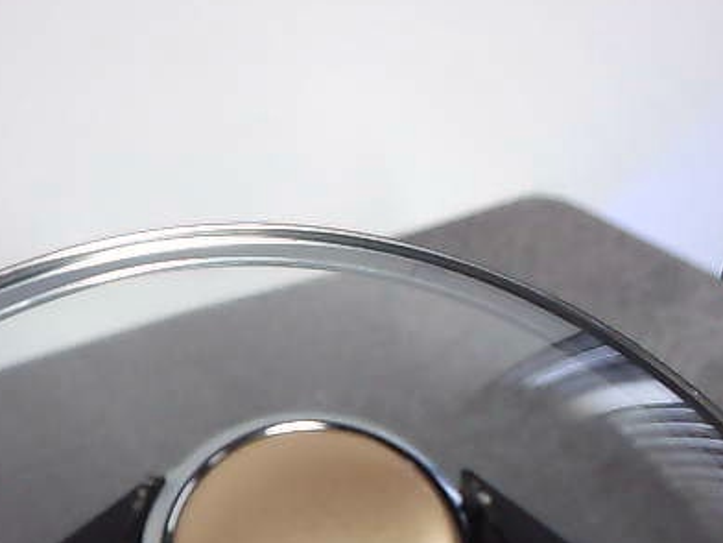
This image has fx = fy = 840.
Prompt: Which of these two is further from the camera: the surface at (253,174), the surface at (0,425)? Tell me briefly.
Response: Looks like the surface at (253,174).

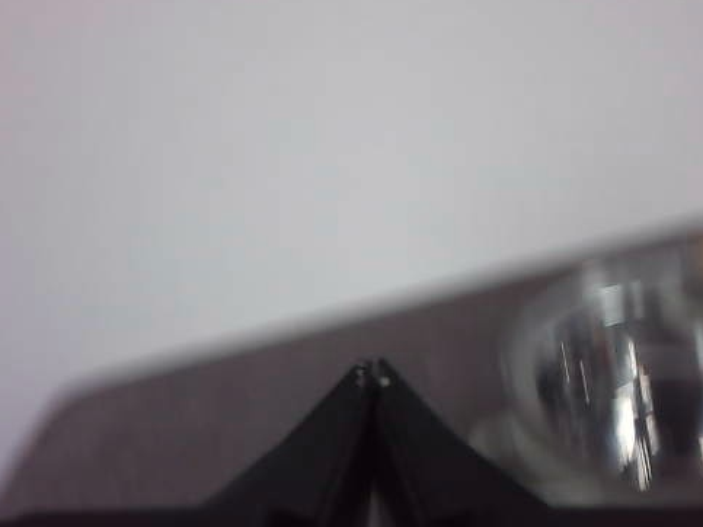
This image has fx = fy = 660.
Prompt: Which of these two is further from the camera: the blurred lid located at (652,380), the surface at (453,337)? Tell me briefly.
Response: Looks like the surface at (453,337).

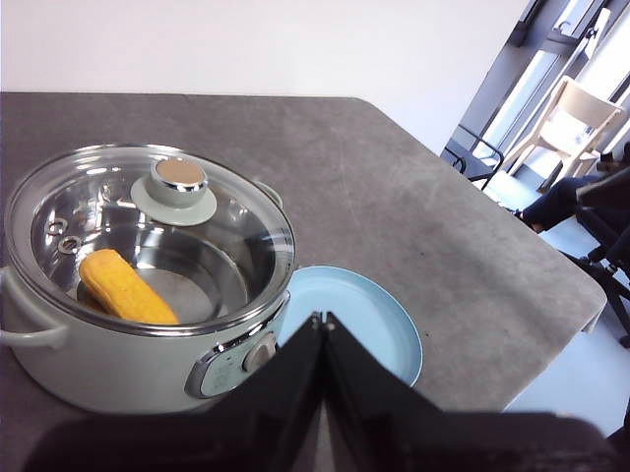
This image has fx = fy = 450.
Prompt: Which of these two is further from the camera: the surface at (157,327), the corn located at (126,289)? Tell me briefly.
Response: Looks like the corn located at (126,289).

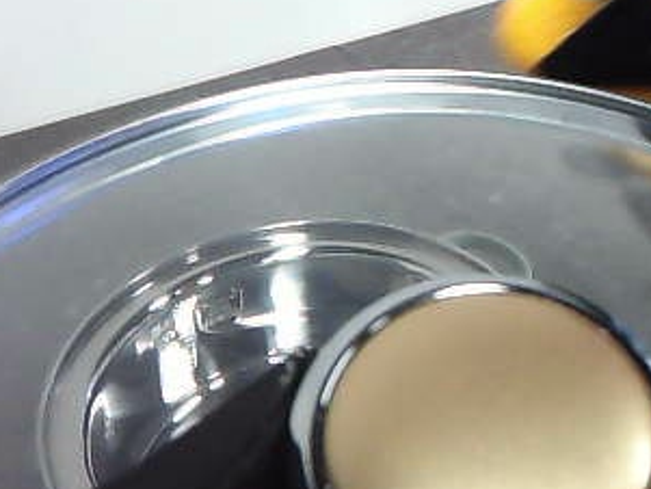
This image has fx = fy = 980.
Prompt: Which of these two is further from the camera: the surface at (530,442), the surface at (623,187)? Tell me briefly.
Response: Looks like the surface at (623,187).

